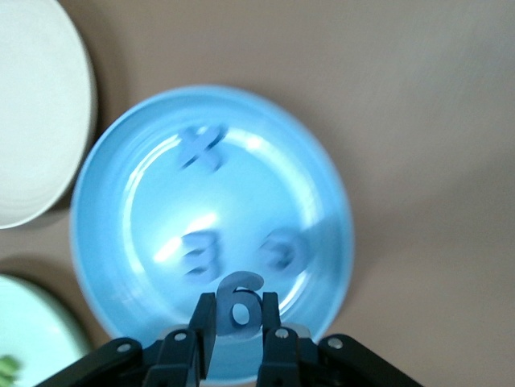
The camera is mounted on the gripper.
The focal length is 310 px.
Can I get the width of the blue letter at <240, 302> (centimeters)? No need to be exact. 2
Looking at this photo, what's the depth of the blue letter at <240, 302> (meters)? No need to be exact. 0.14
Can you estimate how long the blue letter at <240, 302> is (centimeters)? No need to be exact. 3
